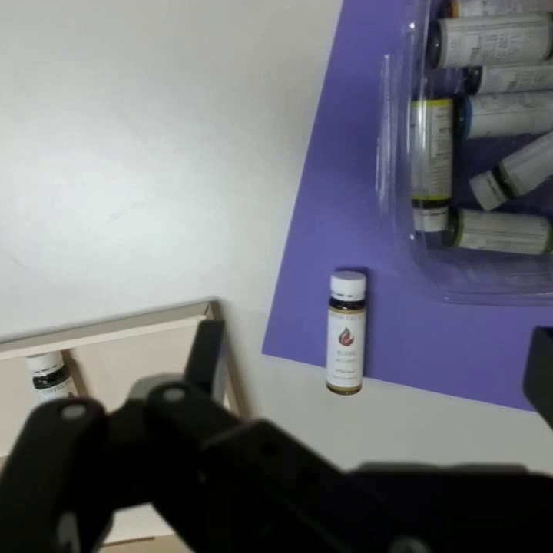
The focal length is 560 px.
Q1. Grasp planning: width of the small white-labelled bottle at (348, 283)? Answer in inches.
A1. Best guess: 0.9 in.

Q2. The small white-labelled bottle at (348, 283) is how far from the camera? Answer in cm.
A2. 34.7 cm, roughly.

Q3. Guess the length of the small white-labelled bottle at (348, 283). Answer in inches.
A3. Approximately 3.2 in.

